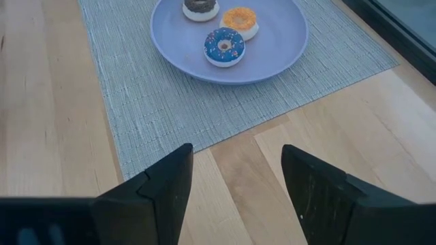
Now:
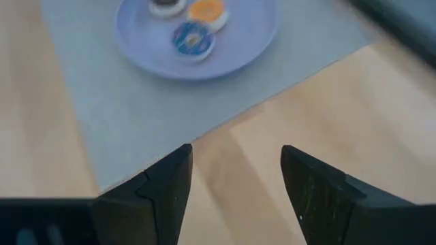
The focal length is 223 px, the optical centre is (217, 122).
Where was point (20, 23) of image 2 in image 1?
[59, 14]
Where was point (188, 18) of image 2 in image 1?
[220, 25]
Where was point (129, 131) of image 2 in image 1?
[155, 127]
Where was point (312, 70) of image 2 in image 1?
[337, 87]
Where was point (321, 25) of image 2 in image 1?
[348, 45]
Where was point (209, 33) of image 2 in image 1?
[240, 41]
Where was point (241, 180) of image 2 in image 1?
[262, 186]
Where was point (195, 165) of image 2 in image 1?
[219, 166]
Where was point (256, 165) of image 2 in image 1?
[278, 173]
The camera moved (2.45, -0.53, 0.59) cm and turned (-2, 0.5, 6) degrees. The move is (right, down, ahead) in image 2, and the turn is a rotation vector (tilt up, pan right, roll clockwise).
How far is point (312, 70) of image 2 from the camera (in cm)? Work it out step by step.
Match in image 1: (337, 87)
Lens distortion: small
Without the rotation = (337, 87) rotated by (2, -0.5, -6) degrees = (331, 67)
Shift in x = 331 - 312 = 19 px
Pixels from centre = 331 - 217 = 114 px
Depth = (focal length * move right - pixels from centre * move ahead) / shift = (223 * 2.45 - 114 * 0.59) / 19 = (546.35 - 67.26) / 19 = 479.09 / 19 = 25.2 cm
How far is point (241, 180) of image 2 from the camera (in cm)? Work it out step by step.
Match in image 1: (262, 186)
Lens distortion: small
Without the rotation = (262, 186) rotated by (2, -0.5, -6) degrees = (266, 173)
Shift in x = 266 - 241 = 25 px
Pixels from centre = 266 - 217 = 49 px
Depth = (focal length * move right - pixels from centre * move ahead) / shift = (223 * 2.45 - 49 * 0.59) / 25 = (546.35 - 28.91) / 25 = 517.44 / 25 = 20.7 cm
